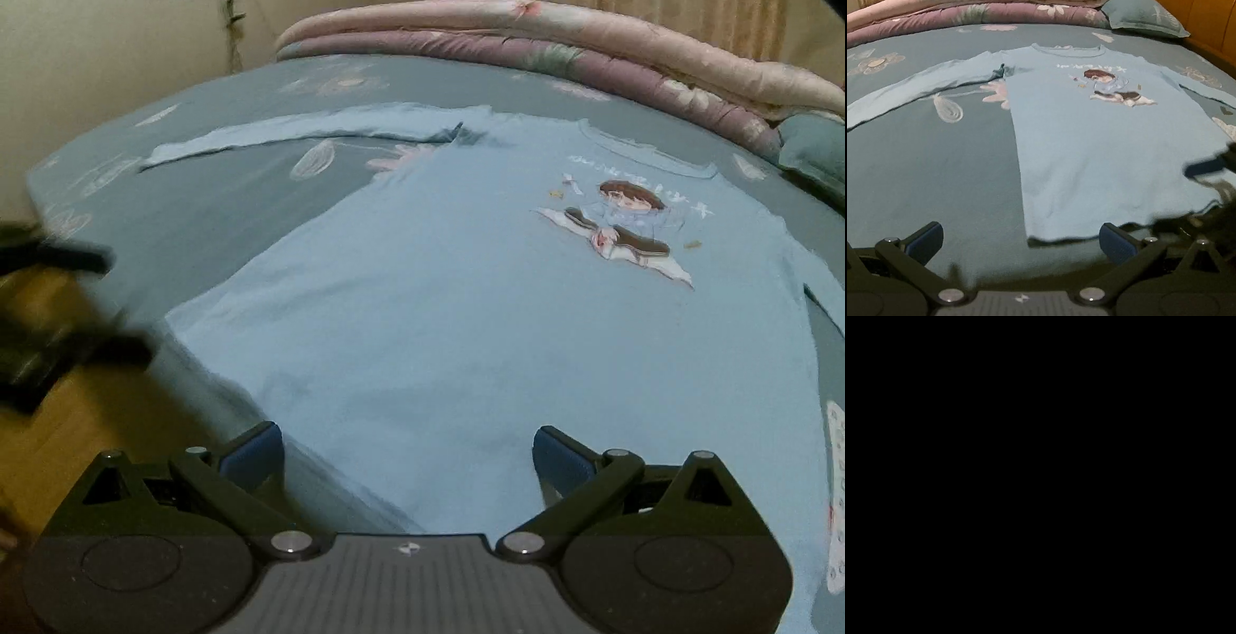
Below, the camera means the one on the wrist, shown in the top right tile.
[request] Which sits in front relative to the camera, the surface at (x=1189, y=8) or the light blue long-sleeved shirt at (x=1089, y=150)?
[reply] The light blue long-sleeved shirt at (x=1089, y=150)
[request] What's the length of the vector from the light blue long-sleeved shirt at (x=1089, y=150) to the teal flowered sheet at (x=895, y=176)? I need it in centimeters.
[reply] 20.9cm
[request] Work out how far the teal pillow at (x=1143, y=15) is from the camera's viewpoint. I need it in centimeters.
[reply] 87.5cm
[request] Can you tell how far the surface at (x=1003, y=41) is from the camera? I need it in centimeters.
[reply] 63.8cm
